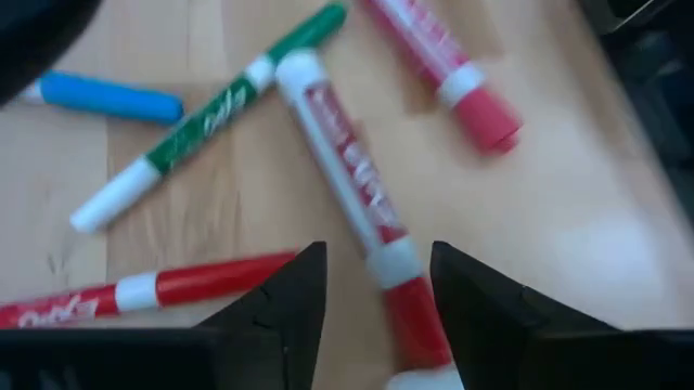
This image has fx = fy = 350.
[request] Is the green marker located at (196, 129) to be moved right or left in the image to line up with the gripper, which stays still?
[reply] right
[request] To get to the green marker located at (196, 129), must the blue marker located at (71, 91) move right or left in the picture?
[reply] right
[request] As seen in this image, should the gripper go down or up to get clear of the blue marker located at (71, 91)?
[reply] down
